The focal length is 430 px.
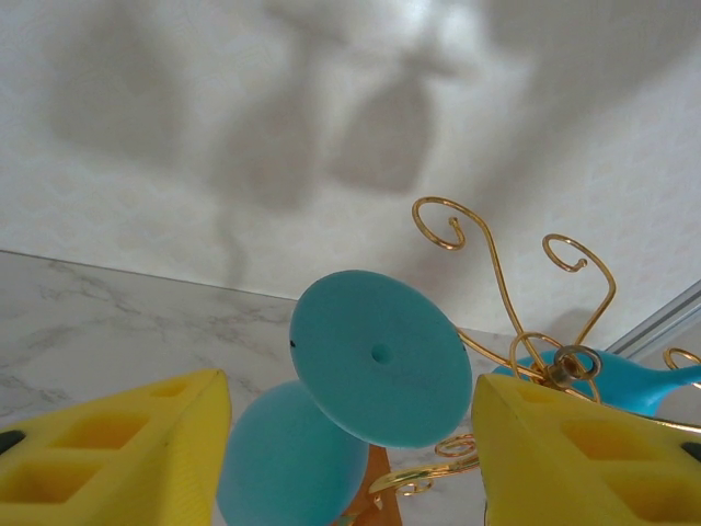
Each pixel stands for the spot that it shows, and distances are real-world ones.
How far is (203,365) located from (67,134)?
280 mm

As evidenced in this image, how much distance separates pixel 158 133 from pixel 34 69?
10.7 cm

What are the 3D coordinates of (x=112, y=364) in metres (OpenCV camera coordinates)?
(-0.257, 0.112, 0.461)

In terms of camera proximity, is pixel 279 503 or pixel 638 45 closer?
pixel 279 503

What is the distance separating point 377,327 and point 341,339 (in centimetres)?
1.8

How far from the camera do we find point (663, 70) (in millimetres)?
431

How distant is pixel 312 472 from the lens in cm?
20.3

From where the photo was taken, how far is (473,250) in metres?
0.60

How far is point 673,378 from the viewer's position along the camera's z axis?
0.784 ft

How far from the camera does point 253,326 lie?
1.862ft

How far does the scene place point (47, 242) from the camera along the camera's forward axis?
1.651ft

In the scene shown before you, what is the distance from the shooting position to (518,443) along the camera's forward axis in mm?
70

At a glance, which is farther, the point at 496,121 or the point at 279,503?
the point at 496,121

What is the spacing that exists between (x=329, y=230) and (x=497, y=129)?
22.6 cm

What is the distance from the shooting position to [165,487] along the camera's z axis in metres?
0.07

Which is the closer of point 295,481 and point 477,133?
point 295,481

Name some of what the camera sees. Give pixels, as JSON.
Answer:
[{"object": "cyan wine glass", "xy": [379, 356]}]

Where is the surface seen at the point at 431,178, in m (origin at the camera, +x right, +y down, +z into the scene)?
(0.095, -0.096, 0.496)
